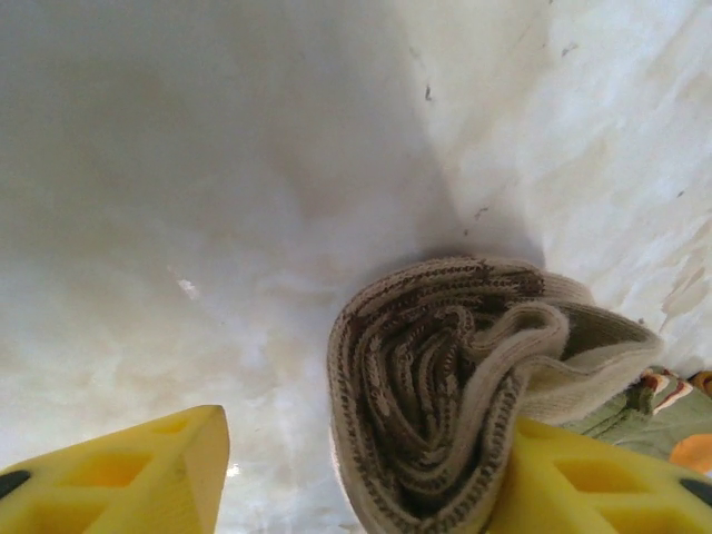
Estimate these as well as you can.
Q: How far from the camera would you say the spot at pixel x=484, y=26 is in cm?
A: about 7 cm
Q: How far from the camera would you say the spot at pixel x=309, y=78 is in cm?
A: about 7 cm
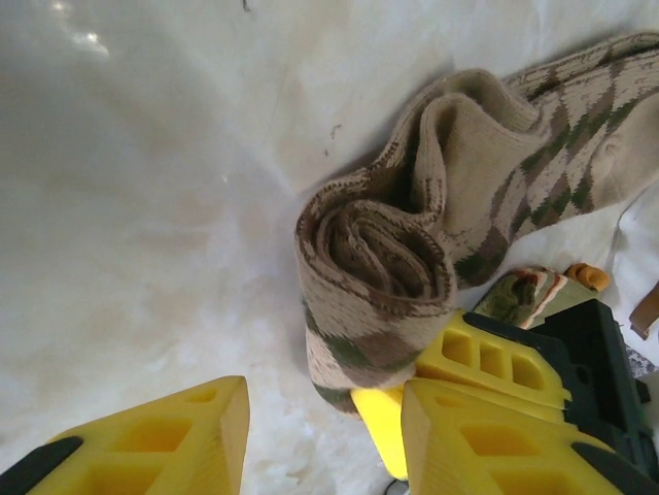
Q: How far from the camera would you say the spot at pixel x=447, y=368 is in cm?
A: about 12 cm
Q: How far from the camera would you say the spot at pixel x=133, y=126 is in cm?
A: about 7 cm
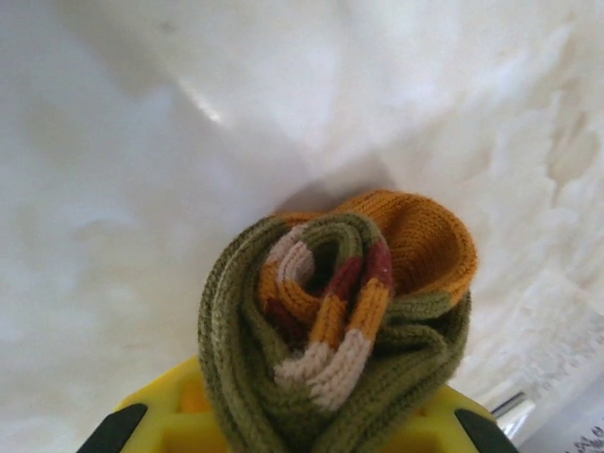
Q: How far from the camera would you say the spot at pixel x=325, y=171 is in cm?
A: about 9 cm
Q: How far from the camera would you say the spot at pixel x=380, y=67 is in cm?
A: about 8 cm
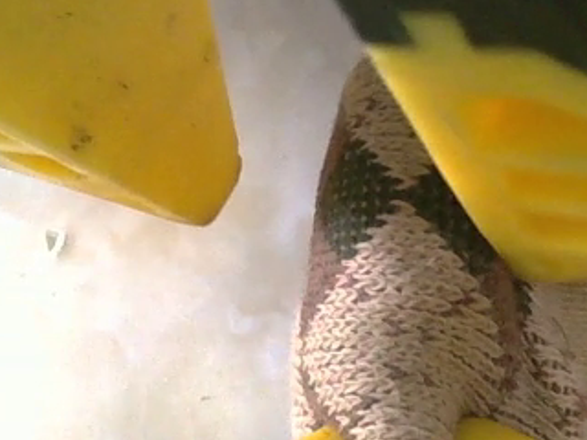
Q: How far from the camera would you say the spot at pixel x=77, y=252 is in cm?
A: about 14 cm
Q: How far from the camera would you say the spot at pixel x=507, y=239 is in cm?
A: about 8 cm
